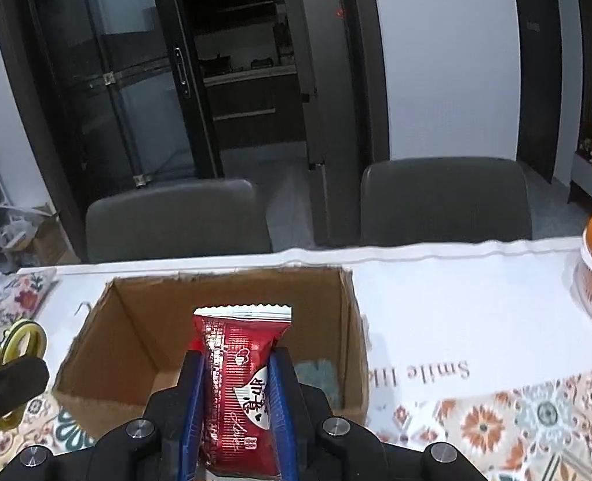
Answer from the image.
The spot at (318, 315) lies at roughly 34 centimetres from the camera.
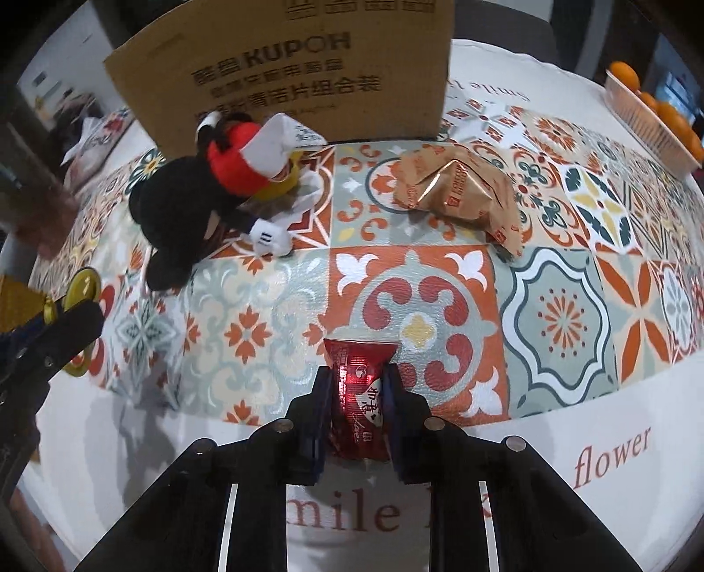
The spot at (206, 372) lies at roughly 14 centimetres from the camera.
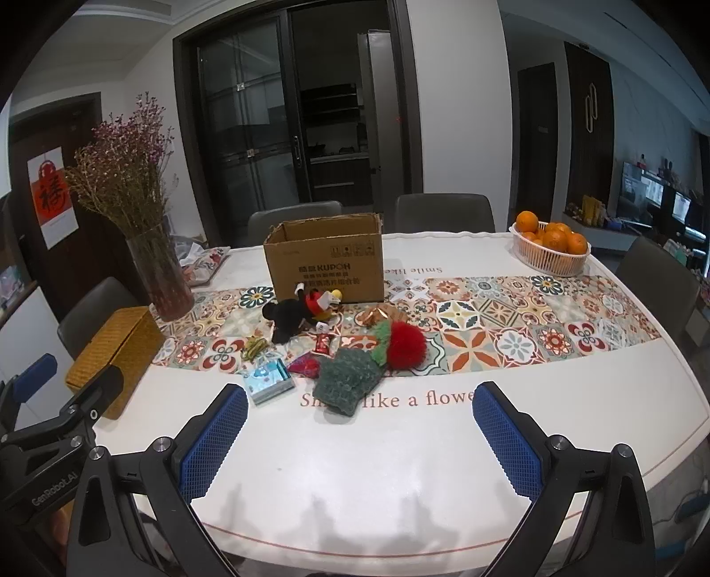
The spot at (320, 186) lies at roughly 338 centimetres from the camera.
